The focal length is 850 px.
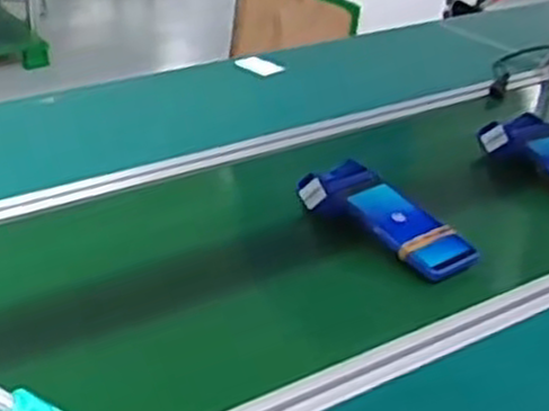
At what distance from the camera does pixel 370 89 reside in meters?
1.478

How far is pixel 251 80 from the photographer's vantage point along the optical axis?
147.7 cm

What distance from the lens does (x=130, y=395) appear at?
4.884 ft

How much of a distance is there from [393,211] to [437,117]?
0.505 metres

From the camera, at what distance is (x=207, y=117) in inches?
59.49

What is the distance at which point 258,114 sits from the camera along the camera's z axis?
150.8cm

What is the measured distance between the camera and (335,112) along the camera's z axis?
1.509m

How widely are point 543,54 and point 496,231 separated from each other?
32.9 cm

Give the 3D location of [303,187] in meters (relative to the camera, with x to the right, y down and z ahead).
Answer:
(0.034, -0.020, 1.048)

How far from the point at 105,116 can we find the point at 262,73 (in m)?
0.290

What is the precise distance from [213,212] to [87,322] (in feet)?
0.955

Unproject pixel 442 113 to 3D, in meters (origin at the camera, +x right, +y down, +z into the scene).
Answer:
(0.274, -0.149, 1.459)

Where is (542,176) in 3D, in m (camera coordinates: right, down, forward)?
(0.371, -0.037, 1.235)

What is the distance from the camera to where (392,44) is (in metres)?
1.443

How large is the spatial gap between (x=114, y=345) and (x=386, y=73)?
0.651 meters

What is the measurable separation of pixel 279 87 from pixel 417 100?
234 mm

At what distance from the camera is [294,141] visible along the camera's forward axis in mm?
1535

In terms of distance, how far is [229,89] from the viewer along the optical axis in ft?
4.896
